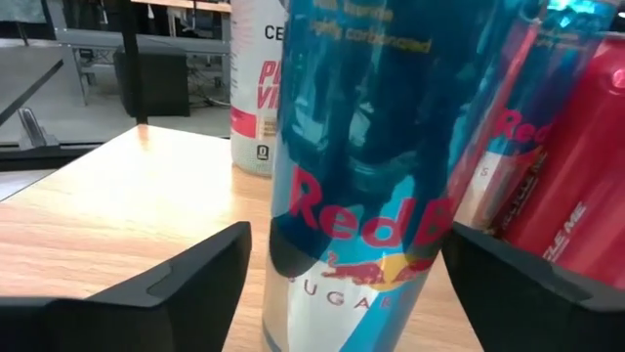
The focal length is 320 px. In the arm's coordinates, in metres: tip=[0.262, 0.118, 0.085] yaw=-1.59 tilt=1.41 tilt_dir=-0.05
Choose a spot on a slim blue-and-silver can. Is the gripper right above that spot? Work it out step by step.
Slim blue-and-silver can: at (361, 176)
Spot straight below the gripper: (318, 328)
Gap right in the picture ~ -0.007 m (as if seen from straight overhead; perspective puts the point's pixel right of the landing spot)
Gap up in the picture ~ -0.030 m (as if seen from straight overhead; perspective puts the point's pixel above the landing spot)
Picture right, in the arm's axes = (cos(yaw), sin(yaw)) = (cos(-1.59), sin(-1.59)) = (-0.019, -1.000)
Picture up, in the arm's axes = (-sin(yaw), cos(yaw)) = (1.000, -0.019)
Move = gap right * picture right + gap up * picture up = -0.007 * (-0.019, -1.000) + (-0.030) * (1.000, -0.019) = (-0.030, 0.008) m
Goal = tip + move = (0.262, 0.118) + (-0.030, 0.008) = (0.232, 0.126) m
Length of the move = sqrt((-0.030)**2 + 0.008**2) = 0.031 m
Lined up (within 0.02 m)? 0.031 >= 0.02, so no
